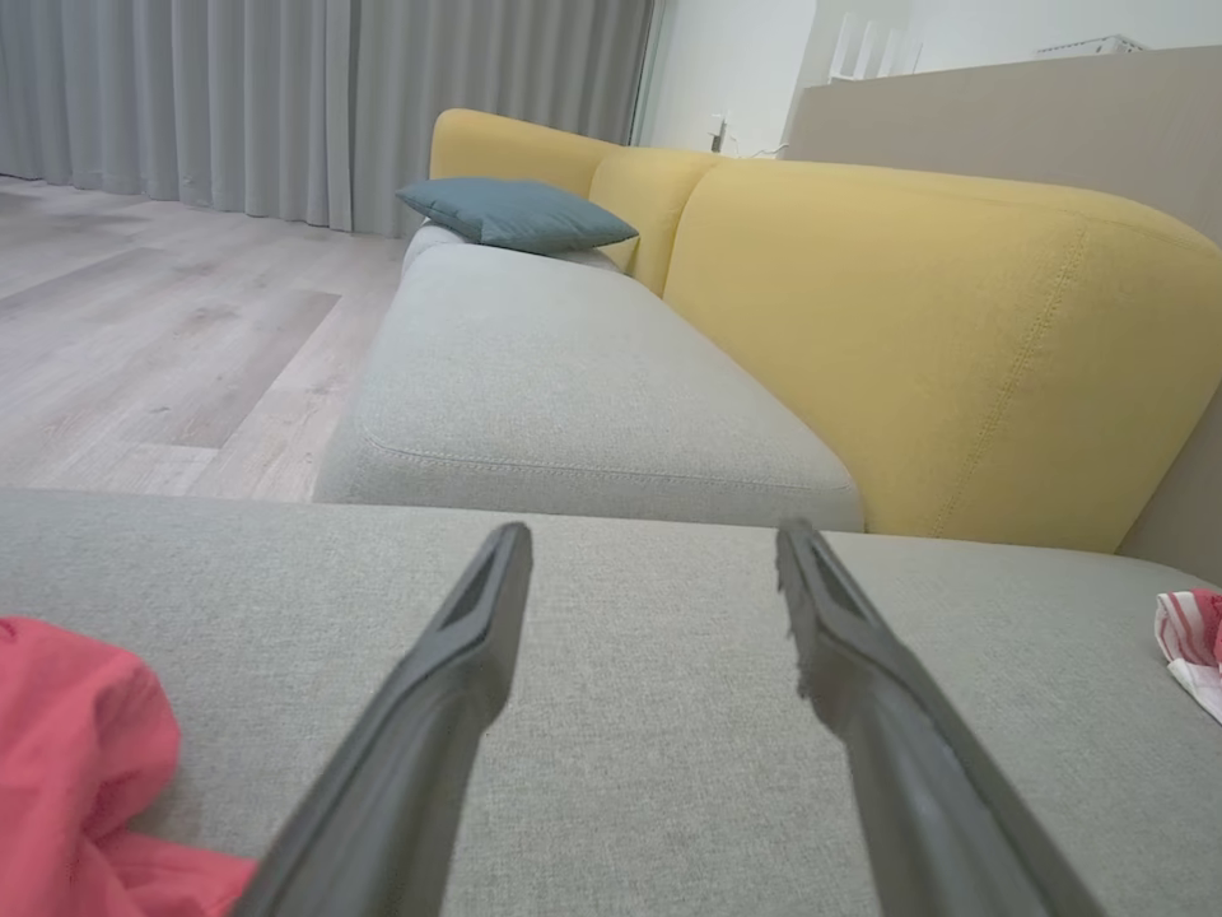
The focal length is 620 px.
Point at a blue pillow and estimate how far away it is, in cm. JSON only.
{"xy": [532, 218], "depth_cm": 152.9}
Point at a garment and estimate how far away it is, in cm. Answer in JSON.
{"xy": [7, 734], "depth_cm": 15.2}
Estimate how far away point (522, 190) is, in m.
1.671
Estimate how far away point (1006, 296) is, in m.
0.597
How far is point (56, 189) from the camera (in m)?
2.681
